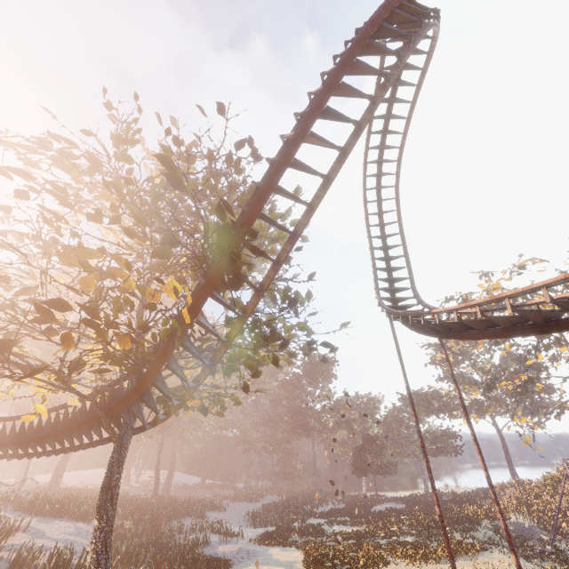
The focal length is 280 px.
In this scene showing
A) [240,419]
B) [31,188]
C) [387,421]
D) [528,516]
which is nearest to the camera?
[31,188]

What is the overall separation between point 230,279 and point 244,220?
184cm

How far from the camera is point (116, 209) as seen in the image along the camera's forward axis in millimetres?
8727

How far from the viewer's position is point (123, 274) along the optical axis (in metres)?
7.46

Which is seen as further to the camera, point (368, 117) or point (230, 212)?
point (368, 117)

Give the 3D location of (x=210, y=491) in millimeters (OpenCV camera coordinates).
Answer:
(-16994, 47317, 65125)

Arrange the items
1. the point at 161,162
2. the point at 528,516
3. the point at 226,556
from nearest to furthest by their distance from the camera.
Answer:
the point at 161,162
the point at 226,556
the point at 528,516

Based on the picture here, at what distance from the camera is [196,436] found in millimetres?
77562

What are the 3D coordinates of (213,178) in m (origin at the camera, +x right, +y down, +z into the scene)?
(-3.33, -5.01, 13.41)

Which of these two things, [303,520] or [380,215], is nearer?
[380,215]

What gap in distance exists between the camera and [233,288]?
8.76m

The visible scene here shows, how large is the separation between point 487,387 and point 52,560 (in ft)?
136

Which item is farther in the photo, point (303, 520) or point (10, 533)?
point (303, 520)

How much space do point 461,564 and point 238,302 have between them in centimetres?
2174

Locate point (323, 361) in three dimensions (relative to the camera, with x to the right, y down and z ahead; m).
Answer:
(2.13, 4.23, 15.66)

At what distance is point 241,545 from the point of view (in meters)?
23.2

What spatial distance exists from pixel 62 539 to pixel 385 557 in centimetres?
2238

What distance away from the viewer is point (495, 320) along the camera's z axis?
8.48m

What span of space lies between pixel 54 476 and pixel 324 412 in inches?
1758

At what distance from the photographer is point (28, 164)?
6.44 m

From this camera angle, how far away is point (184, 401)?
9.28 metres

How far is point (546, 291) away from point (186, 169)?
680 inches

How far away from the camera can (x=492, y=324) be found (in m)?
9.47
